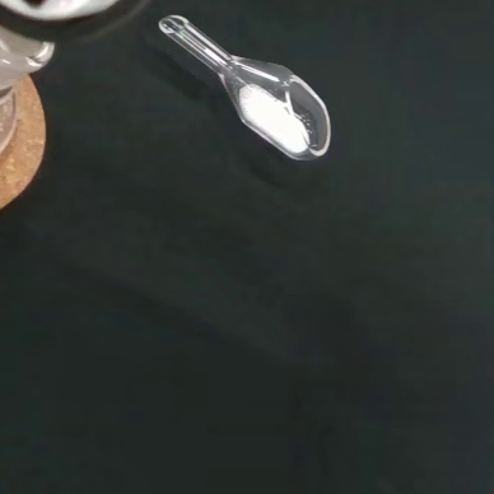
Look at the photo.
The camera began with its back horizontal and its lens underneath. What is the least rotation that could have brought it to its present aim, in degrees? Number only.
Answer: 40
